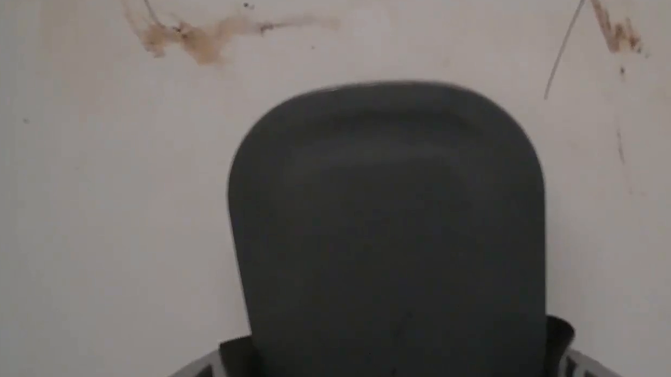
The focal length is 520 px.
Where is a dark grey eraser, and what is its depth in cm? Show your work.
Position in the image: (388, 279)
Edge pixels: (255, 355), (545, 314)
Span in the image = sqrt((545 - 255)^2 + (355 - 314)^2) = 293 px
Actual span ≈ 5.8 cm
Depth = focal length * actual span / span in the image = 520 * 5.8 / 293 = 10.3 cm
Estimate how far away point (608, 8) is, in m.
0.102
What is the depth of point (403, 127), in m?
0.090
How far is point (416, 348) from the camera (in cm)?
9.8
